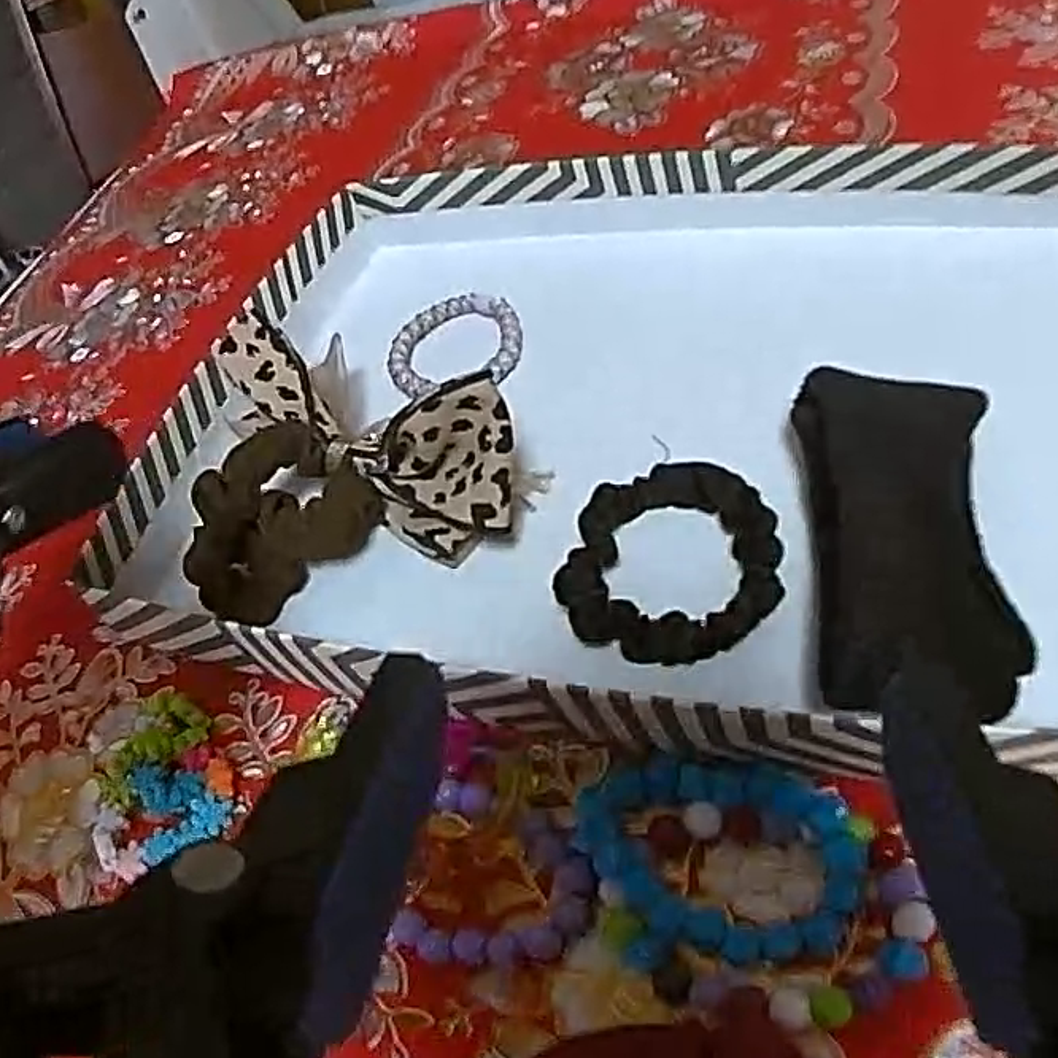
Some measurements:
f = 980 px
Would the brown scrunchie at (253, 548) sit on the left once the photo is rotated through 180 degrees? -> No.
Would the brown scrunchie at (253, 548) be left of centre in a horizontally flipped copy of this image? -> No.
